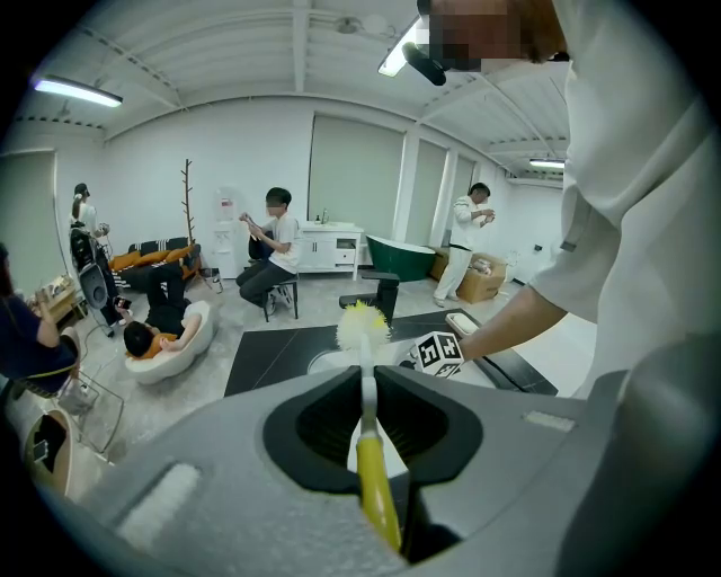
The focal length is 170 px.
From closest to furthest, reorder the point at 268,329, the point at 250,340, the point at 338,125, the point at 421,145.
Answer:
the point at 250,340 < the point at 268,329 < the point at 338,125 < the point at 421,145

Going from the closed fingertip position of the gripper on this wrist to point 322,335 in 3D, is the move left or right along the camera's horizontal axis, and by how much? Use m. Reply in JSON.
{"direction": "left", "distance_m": 0.125}

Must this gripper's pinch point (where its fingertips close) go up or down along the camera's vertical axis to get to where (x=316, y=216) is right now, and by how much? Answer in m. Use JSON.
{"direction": "up", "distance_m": 1.151}

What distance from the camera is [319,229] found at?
2.18 m

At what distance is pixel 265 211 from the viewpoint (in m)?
2.29

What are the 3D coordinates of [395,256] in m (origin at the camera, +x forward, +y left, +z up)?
(2.526, -0.487, 0.408)

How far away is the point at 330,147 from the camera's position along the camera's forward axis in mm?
2224

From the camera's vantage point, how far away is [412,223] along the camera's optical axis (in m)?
3.20

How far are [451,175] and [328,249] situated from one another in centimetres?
286.8

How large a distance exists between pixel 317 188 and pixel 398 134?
173.9 centimetres

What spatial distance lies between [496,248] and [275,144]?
5557 millimetres

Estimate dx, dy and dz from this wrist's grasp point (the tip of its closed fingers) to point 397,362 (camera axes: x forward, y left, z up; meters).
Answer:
(0.307, -0.079, -0.154)

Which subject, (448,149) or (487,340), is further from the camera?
(448,149)

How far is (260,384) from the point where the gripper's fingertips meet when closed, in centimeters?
33.5

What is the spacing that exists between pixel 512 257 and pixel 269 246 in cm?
500.0

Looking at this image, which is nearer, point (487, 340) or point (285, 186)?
point (487, 340)

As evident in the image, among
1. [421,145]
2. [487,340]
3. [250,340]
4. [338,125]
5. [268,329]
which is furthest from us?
[421,145]

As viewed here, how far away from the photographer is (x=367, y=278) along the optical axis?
0.43 metres

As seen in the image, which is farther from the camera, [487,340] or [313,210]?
[313,210]

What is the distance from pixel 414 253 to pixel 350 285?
1114mm

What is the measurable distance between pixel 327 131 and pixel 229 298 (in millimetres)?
2800

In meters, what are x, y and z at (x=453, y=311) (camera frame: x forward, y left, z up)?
(0.656, -0.373, -0.118)

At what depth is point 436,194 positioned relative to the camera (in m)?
3.06

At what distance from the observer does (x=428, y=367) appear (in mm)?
306

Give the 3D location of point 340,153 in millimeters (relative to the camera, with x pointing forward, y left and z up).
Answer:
(2315, 366, 2065)

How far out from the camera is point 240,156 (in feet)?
5.90

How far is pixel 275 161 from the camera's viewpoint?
2025mm
